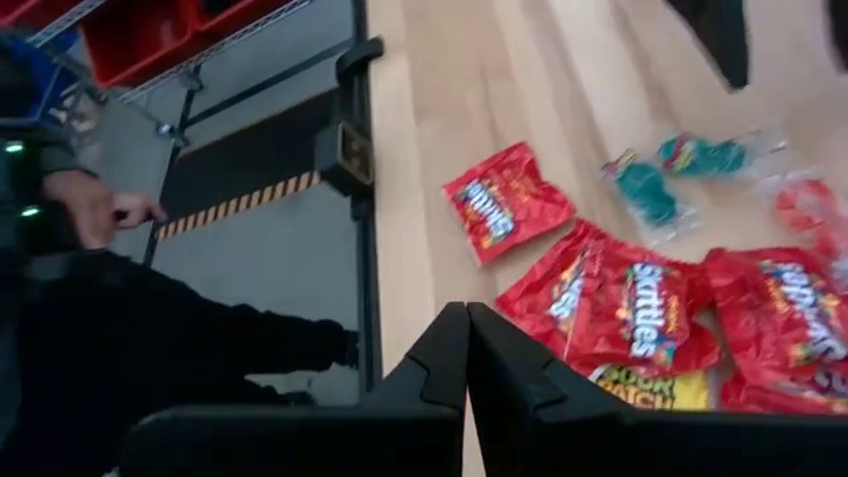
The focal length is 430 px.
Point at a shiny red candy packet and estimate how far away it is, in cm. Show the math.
Position in the image: (510, 206)
Edge pixels: (463, 223), (543, 181)
Apparent size = √((543 - 463)² + (223 - 181)²) = 90 px
Actual size ≈ 6.3 cm
Distance from the camera = focal length · actual size / apparent size = 430 · 6.3 / 90 = 30.1 cm
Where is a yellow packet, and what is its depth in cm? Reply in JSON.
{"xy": [679, 392], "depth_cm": 21.3}
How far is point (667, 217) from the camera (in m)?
0.259
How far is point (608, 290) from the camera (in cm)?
24.3
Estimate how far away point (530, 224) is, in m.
0.286
